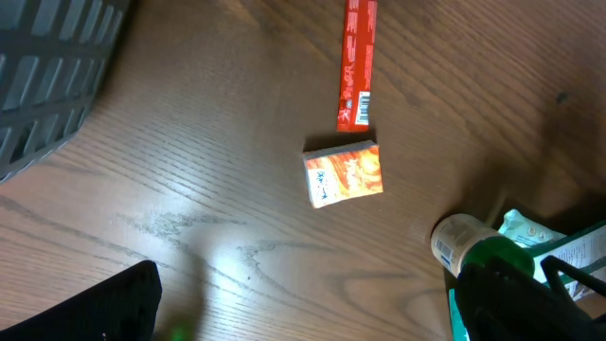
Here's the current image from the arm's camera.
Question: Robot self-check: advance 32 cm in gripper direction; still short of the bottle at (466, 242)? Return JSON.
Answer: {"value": false}

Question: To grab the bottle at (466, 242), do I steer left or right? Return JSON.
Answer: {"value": "right"}

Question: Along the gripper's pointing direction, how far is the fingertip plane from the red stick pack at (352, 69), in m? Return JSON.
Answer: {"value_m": 0.235}

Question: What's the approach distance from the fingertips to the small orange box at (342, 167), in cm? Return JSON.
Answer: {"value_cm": 19.5}

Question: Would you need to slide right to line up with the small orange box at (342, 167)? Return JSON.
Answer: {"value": true}

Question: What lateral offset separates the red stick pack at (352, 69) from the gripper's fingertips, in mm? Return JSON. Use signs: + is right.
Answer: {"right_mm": 45}

